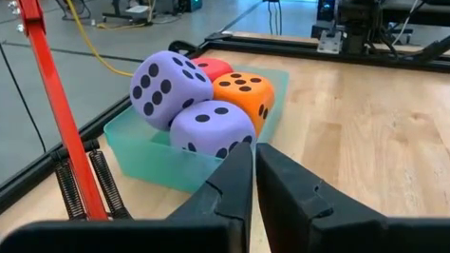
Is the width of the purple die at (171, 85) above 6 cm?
Yep
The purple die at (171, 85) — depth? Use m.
Approximately 0.38 m.
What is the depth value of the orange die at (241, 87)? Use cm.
It's 43 cm away.
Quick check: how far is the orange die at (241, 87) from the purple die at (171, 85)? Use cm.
Somewhere around 11 cm.
